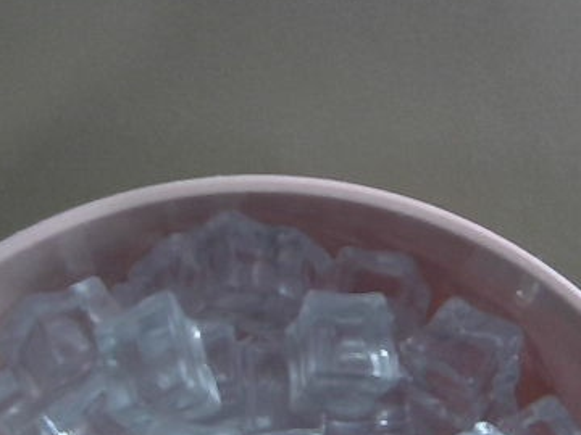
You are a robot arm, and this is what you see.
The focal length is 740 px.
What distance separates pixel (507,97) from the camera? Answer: Roughly 24.4 centimetres.
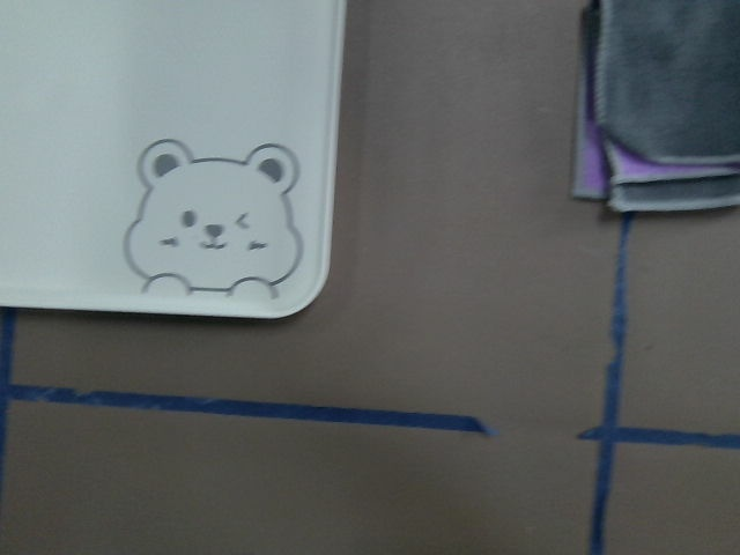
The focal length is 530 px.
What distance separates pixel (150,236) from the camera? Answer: Roughly 33.4 centimetres.
